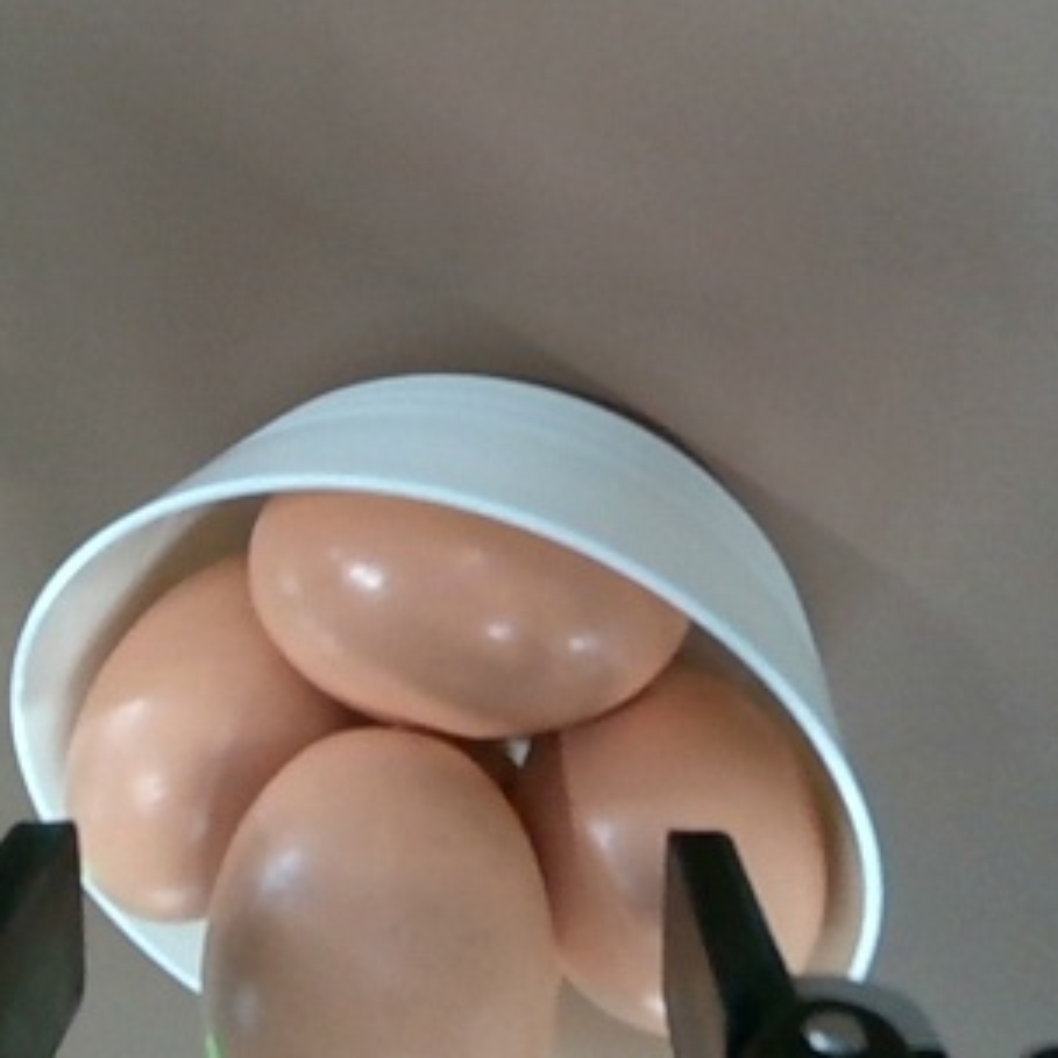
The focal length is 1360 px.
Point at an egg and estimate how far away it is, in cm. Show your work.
Pixel: (378, 930)
Opposite edges: (204, 975), (556, 975)
Apparent span = 556 - 204 = 352 px
True span: about 4.1 cm
Depth = focal length * true span / apparent span = 1360 * 4.1 / 352 = 15.8 cm
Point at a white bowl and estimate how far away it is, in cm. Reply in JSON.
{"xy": [518, 455], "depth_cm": 15.3}
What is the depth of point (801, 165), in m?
0.164
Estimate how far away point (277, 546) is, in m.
0.158
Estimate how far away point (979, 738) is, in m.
0.200
